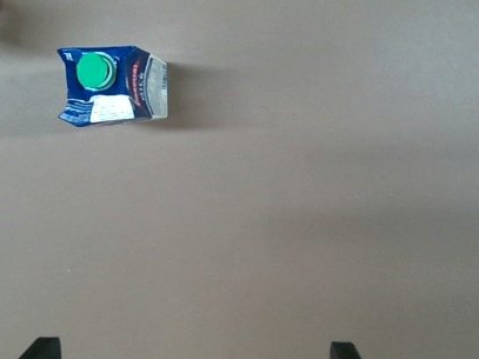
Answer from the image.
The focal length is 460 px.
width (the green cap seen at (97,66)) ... 1.3 inches
